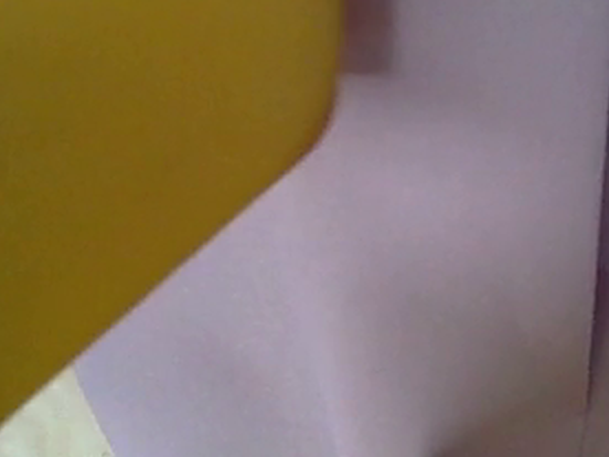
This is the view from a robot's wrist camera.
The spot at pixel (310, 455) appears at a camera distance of 10.3 cm.
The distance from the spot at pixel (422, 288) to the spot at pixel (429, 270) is 0.2 cm.
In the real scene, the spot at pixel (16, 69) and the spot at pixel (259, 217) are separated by 5.5 cm, point to point.
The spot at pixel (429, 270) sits 8.4 cm from the camera.
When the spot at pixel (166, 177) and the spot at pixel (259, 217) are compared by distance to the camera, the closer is the spot at pixel (166, 177).
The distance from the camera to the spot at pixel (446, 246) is 8.2 cm.
